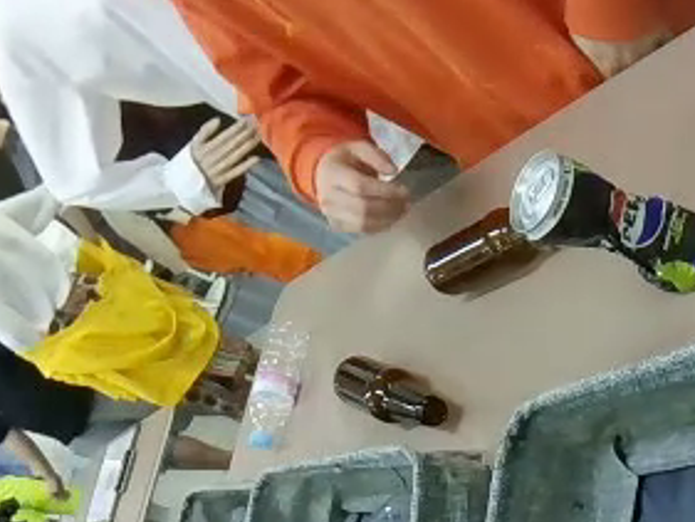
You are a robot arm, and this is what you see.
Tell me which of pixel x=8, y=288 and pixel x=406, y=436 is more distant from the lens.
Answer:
pixel x=8, y=288
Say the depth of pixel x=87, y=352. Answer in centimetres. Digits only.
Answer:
262.5
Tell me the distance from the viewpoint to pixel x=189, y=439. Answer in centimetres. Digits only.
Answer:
266.3
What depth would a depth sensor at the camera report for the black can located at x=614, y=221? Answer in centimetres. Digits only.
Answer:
52.9
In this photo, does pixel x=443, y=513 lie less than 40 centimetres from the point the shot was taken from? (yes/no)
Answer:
No
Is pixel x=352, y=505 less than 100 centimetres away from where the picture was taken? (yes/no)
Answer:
Yes
